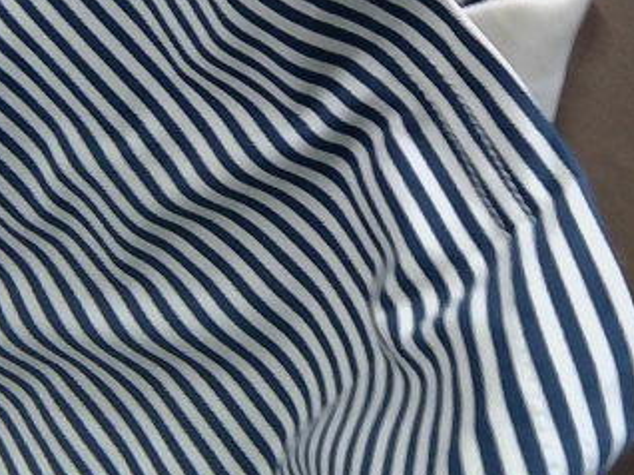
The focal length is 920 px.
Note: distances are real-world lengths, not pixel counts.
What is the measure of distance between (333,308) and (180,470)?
0.06m

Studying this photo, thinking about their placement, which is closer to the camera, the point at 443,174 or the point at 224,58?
the point at 443,174

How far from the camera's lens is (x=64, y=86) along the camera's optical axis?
24.1 centimetres

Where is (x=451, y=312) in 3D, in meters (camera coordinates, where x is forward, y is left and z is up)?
(0.184, -0.027, -0.015)

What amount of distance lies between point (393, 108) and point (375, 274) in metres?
0.04

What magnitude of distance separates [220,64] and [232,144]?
0.064 feet

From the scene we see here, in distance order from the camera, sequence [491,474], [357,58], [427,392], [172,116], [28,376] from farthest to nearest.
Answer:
[28,376] → [172,116] → [357,58] → [427,392] → [491,474]

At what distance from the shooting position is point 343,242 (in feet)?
0.71

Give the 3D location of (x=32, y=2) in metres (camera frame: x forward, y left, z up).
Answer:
(0.238, 0.074, 0.061)

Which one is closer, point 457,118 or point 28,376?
point 457,118

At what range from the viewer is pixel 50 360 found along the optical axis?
10.11 inches

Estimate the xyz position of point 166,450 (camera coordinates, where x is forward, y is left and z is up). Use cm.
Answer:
(24.8, 3.9, -5.5)

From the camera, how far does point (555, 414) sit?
0.534 feet

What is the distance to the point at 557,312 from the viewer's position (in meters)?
0.17

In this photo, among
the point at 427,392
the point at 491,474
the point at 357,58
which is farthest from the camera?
the point at 357,58

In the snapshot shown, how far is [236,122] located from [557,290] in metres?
0.09

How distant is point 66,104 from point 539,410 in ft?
0.48

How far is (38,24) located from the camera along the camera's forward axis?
239mm

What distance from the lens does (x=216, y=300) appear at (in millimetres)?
234

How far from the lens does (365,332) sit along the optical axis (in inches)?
8.32

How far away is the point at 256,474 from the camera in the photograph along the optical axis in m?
0.24
